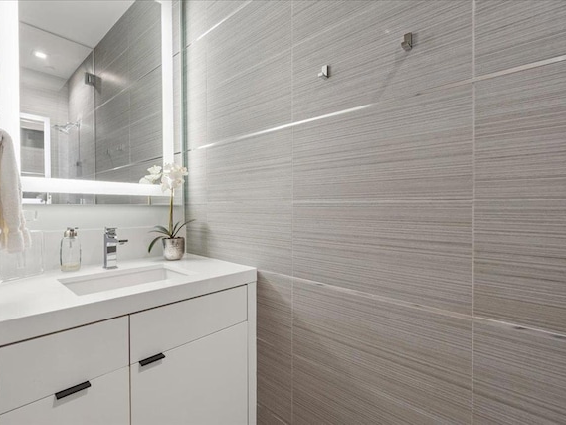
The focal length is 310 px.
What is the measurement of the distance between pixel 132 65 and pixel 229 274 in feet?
3.72

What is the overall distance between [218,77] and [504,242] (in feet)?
4.24

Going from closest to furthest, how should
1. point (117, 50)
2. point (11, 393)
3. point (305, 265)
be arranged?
point (11, 393) < point (305, 265) < point (117, 50)

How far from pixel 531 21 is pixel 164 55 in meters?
1.54

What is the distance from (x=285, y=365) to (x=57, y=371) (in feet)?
2.37

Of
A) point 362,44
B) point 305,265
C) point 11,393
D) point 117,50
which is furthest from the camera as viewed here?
point 117,50

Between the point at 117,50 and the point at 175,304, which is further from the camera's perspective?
the point at 117,50

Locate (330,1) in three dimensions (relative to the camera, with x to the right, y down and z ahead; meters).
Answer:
(0.15, -0.68, 1.01)

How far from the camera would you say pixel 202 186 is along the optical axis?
154 cm

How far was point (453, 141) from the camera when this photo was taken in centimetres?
77

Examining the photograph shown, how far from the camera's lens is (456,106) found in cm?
76

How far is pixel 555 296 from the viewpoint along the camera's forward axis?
643mm

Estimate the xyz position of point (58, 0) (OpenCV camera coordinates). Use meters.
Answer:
(-0.89, -0.84, 1.24)

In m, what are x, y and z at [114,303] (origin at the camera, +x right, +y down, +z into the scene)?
(-0.46, 0.25, 0.85)

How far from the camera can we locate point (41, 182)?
1.20m

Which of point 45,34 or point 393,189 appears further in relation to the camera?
point 45,34

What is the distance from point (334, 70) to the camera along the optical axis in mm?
1006

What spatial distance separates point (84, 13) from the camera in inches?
52.3

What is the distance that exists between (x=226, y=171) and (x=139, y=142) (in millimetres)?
475

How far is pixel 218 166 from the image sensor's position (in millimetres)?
1452

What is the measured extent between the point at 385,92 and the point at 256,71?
23.5 inches

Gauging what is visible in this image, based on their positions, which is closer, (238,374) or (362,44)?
(362,44)

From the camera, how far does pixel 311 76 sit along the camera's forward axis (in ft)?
3.53
